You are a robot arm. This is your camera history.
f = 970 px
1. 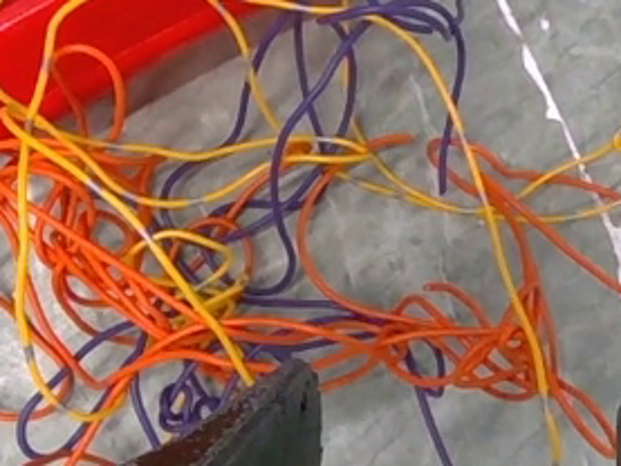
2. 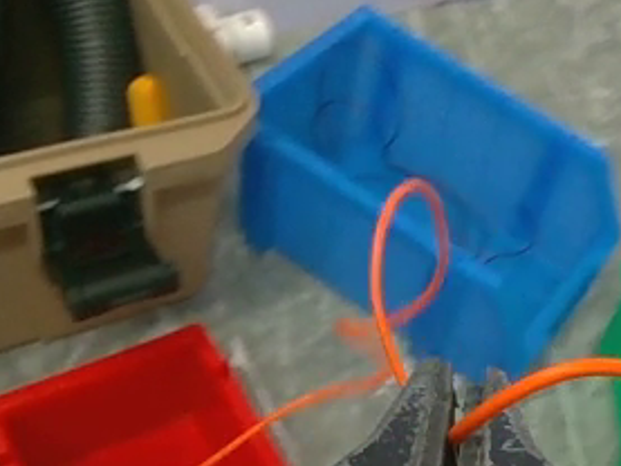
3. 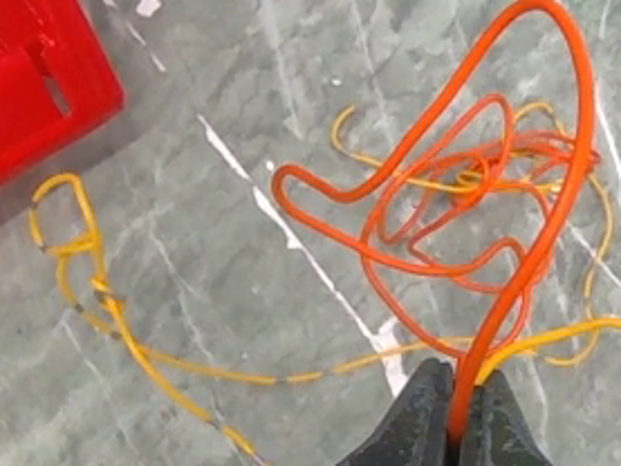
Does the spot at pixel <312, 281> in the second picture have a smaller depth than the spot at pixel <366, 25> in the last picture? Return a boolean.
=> false
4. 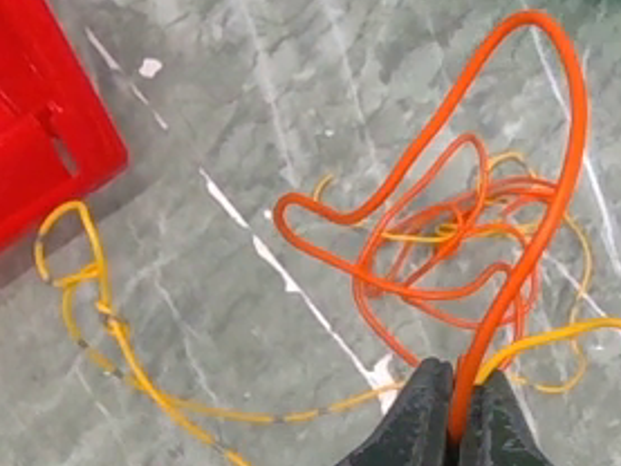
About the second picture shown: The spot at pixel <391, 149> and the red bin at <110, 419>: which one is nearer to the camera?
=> the red bin at <110, 419>
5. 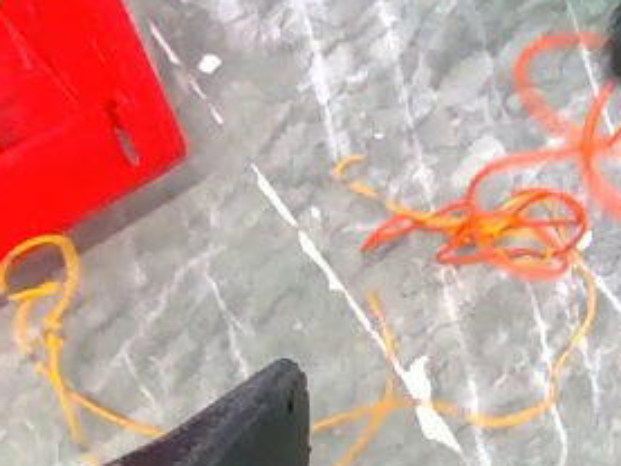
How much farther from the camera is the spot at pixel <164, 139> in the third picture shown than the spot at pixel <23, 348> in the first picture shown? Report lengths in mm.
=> 44 mm
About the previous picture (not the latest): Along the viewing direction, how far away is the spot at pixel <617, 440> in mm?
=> about 317 mm
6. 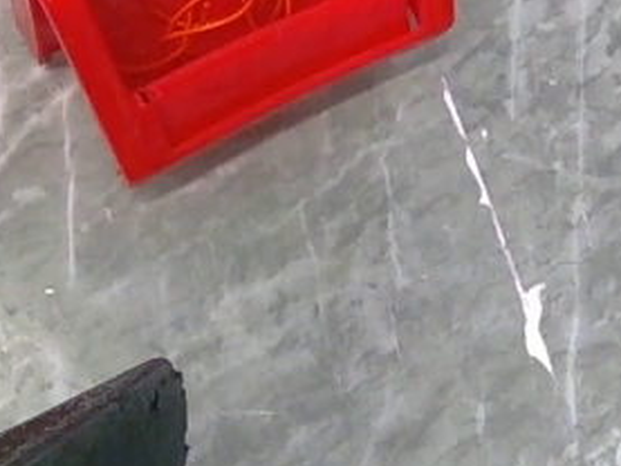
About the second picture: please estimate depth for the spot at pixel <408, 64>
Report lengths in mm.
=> about 680 mm
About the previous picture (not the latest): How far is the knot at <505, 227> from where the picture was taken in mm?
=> about 336 mm
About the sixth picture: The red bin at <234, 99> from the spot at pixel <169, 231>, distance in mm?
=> about 51 mm
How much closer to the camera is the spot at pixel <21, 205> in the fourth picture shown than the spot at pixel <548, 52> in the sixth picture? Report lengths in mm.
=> 90 mm
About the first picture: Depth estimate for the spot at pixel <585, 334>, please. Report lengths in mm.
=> about 264 mm
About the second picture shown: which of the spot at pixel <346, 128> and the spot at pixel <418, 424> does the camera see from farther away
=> the spot at pixel <346, 128>
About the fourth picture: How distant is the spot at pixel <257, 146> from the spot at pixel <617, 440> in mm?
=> about 157 mm
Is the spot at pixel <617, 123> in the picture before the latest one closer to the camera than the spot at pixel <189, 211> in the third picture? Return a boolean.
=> false
